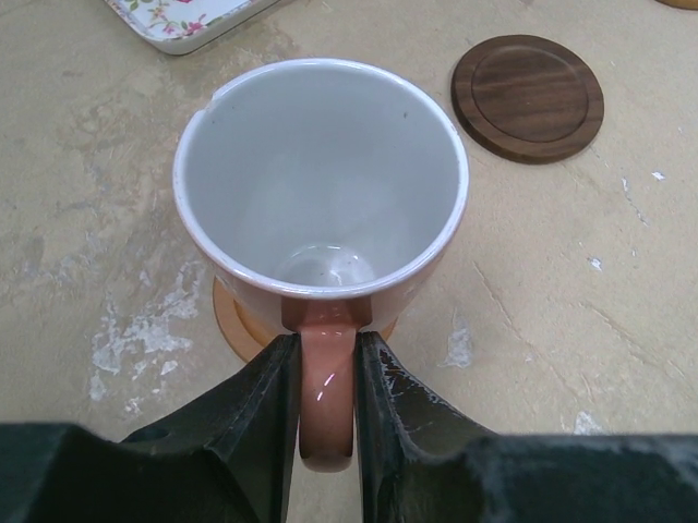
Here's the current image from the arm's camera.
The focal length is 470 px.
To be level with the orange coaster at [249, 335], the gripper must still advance 4 cm.
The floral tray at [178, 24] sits 24 cm from the gripper's fingertips.
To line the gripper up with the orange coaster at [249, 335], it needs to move 4 cm to the left.
